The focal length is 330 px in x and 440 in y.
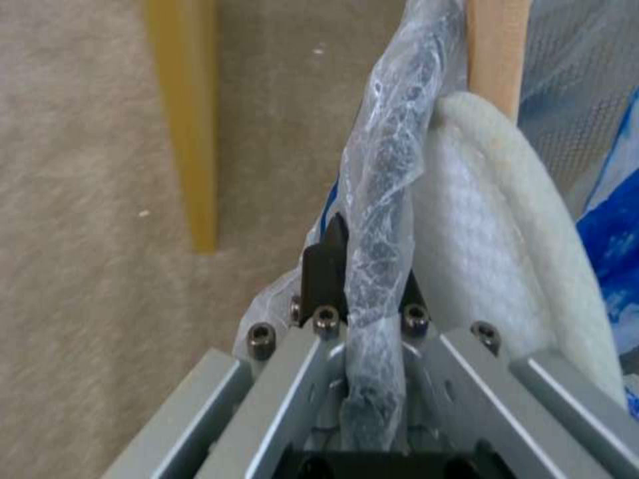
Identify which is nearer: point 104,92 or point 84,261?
point 84,261

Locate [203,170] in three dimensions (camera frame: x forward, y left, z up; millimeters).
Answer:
(291, 104, 48)

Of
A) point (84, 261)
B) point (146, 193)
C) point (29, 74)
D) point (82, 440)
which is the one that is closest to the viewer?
point (82, 440)

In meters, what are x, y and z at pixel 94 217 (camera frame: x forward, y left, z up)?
(0.365, 0.255, 0.020)

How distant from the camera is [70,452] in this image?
27.8 cm

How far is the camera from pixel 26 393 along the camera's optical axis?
28.9 cm

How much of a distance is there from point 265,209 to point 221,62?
21.9cm

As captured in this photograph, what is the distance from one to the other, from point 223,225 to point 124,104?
201 millimetres

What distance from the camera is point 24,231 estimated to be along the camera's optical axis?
0.347 metres

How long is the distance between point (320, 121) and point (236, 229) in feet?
0.612

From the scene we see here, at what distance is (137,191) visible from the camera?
38.8cm

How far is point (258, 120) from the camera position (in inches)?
18.43

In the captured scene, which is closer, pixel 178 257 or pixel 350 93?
pixel 178 257

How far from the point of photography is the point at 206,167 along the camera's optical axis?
0.301 metres

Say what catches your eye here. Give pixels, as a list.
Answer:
- wooden stick (497, 50)

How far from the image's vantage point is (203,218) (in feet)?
1.085

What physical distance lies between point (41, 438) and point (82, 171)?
22.3 cm

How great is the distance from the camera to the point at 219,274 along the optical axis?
365 millimetres
